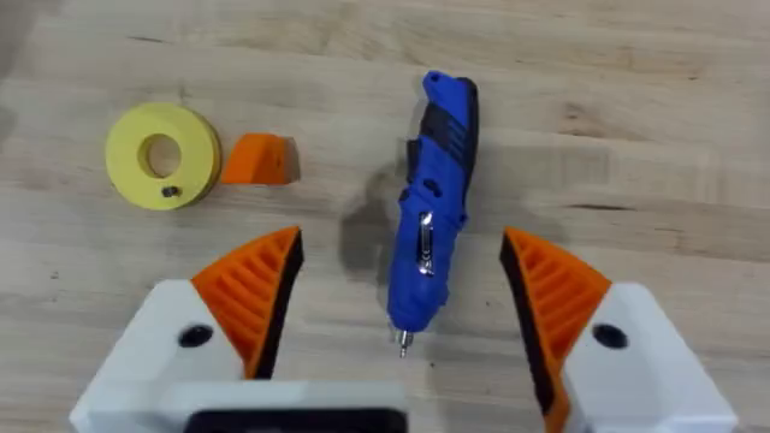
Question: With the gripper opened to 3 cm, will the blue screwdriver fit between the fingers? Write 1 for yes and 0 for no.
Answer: 0

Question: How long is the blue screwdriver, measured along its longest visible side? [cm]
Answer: 20.1

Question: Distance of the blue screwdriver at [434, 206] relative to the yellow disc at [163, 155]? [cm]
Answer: 23.4

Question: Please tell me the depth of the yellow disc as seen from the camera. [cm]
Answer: 37.3

